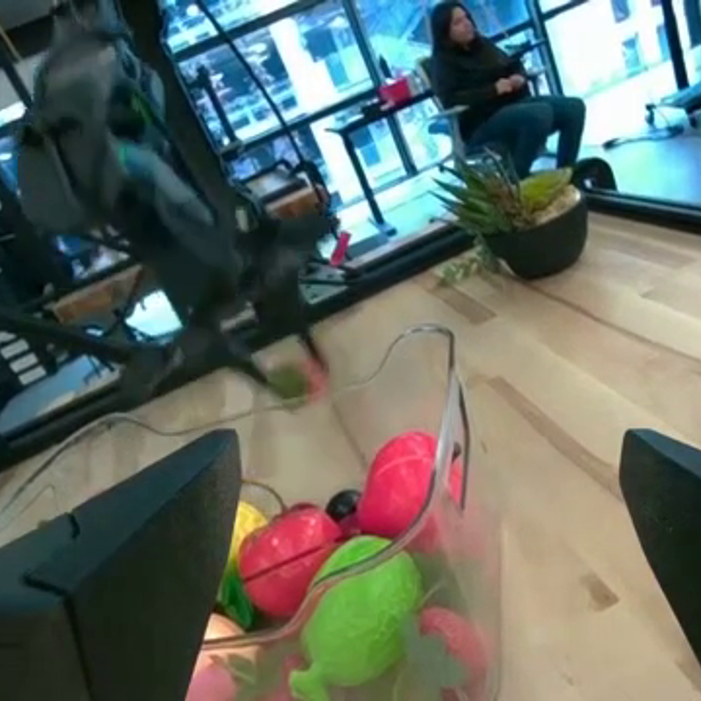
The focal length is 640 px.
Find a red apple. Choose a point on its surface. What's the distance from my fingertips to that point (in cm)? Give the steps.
Where the fingertips would meet: pixel (449, 458), depth ~ 10.9 cm
Red apple: pixel (285, 552), depth ~ 30.1 cm
Ahead = object depth - fingertip depth = 30.1 - 10.9 = 19.2 cm
Right of the fingertips ~ -5.9 cm
Down from the fingertips ~ 7.7 cm
Total distance = sqrt(ahead**2 + right**2 + down**2) = sqrt(19.2**2 + (-5.9)**2 + 7.7**2) = 21.5 cm
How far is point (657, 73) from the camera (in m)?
3.999
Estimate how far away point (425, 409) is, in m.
0.465
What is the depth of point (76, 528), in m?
0.069
